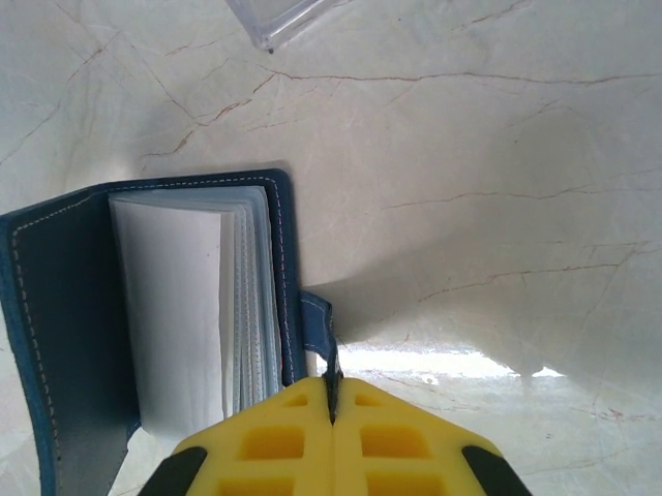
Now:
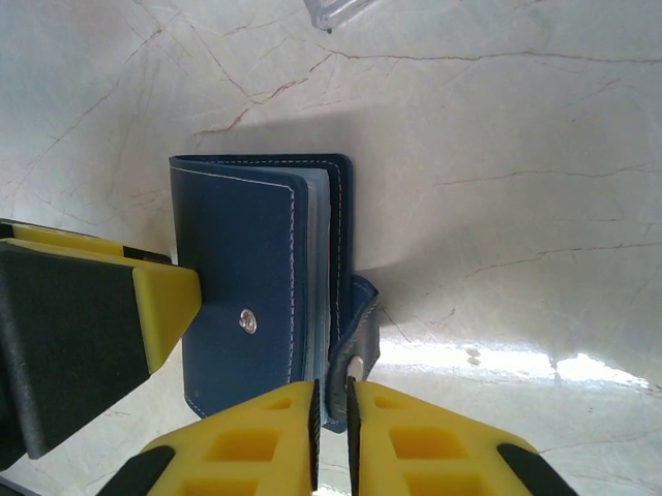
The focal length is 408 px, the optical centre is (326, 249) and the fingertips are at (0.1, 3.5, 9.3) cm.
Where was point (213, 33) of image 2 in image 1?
[155, 53]
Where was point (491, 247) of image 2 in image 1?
[442, 271]
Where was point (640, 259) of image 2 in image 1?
[588, 282]
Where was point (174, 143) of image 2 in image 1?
[119, 166]
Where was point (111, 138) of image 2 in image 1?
[54, 162]
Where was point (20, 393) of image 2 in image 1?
out of view
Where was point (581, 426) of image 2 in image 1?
[540, 452]
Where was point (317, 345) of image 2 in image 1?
[268, 369]
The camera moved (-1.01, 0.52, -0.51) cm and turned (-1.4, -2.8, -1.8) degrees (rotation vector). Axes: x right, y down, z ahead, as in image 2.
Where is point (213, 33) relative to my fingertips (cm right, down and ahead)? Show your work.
In image 1: (155, 53)
Lens distortion: small
With the camera's turn undone = (155, 53) rotated by (1.4, 2.8, 1.8) degrees = (182, 39)
Shift in x = 182 - 213 = -31 px
Pixels from centre = 182 - 326 = -144 px
Depth = (focal length * move right - pixels from centre * move ahead) / shift = (408 * (-1.01) - (-144) * (-0.51)) / (-31) = (-412.08 - 73.44) / (-31) = -485.52 / (-31) = 15.7 cm
Right of the camera ~ -4.4 cm
Down from the camera ~ -8.5 cm
From the fingertips = (right, down, depth) - fingertips = (-4.4, -8.5, 15.7) - (0.1, 3.5, 9.3) = (-4.5, -12.0, 6.4) cm
If I closed now, would that point be between the fingertips? no
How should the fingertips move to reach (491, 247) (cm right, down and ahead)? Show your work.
In image 1: (442, 271)
Lens distortion: small
With the camera's turn undone = (442, 271) rotated by (1.4, 2.8, 1.8) degrees = (463, 265)
Shift in x = 463 - 491 = -28 px
Pixels from centre = 463 - 326 = 137 px
Depth = (focal length * move right - pixels from centre * move ahead) / shift = (408 * (-1.01) - 137 * (-0.51)) / (-28) = (-412.08 - (-69.87)) / (-28) = -342.21 / (-28) = 12.2 cm
Right of the camera = (x - centre x) * depth / focal length = (491 - 326) * 12.2 / 408 = 4.9 cm
Down from the camera = (y - centre y) * depth / focal length = (247 - 249) * 12.2 / 408 = -0.1 cm
From the fingertips = (right, down, depth) - fingertips = (4.9, -0.1, 12.2) - (0.1, 3.5, 9.3) = (4.8, -3.6, 2.9) cm
If I closed now, would that point be between the fingertips? no
